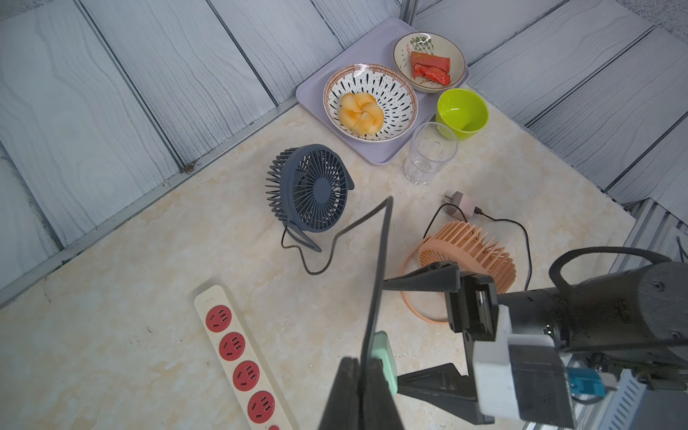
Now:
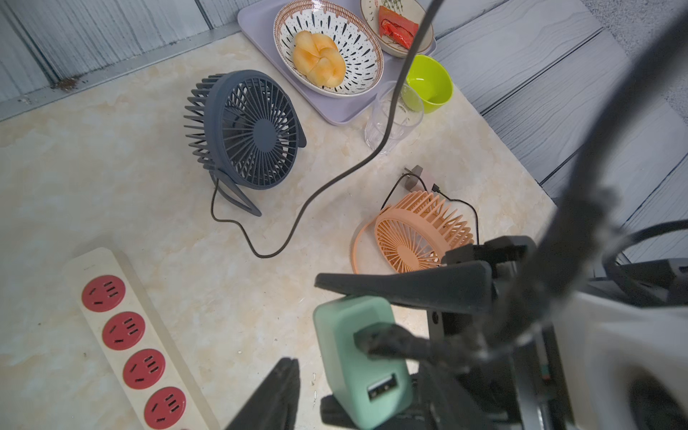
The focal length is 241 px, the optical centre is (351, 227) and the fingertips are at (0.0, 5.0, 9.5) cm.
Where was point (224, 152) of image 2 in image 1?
[294, 209]
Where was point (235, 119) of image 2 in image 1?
[301, 178]
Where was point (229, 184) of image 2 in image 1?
[297, 230]
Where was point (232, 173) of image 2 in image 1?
[300, 224]
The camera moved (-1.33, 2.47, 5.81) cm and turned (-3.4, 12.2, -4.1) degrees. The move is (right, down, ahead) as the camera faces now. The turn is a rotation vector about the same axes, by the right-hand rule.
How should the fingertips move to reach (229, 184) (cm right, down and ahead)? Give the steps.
Match in image 1: (297, 230)
Lens distortion: small
Corrected for the turn = (297, 230) rotated by (3.4, -12.2, 4.1) degrees = (240, 209)
Parallax in y = 209 - 184 = 25 px
Pixels from centre = 209 - 227 = -18 px
Depth = (focal length * move down - pixels from centre * move ahead) / parallax = (241 * 2.47 - (-18) * 5.81) / 25 = (595.27 - (-104.58)) / 25 = 699.85 / 25 = 28.0 cm
Right of the camera ≈ -14.3 cm
Down from the camera ≈ -4.7 cm
Offset = (right, down, depth) - fingertips = (-14.3, -4.7, 28.0) - (0.0, 5.0, 9.5) = (-14.3, -9.7, 18.5) cm
Between the fingers? no
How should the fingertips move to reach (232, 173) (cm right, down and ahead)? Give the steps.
Match in image 1: (300, 224)
Lens distortion: small, but non-square pixels can throw off triangulation
Depth by eye ≈ 27.7 cm
Right of the camera ≈ -13.8 cm
Down from the camera ≈ -5.7 cm
Offset = (right, down, depth) - fingertips = (-13.8, -5.7, 27.7) - (0.0, 5.0, 9.5) = (-13.8, -10.7, 18.2) cm
Between the fingers? no
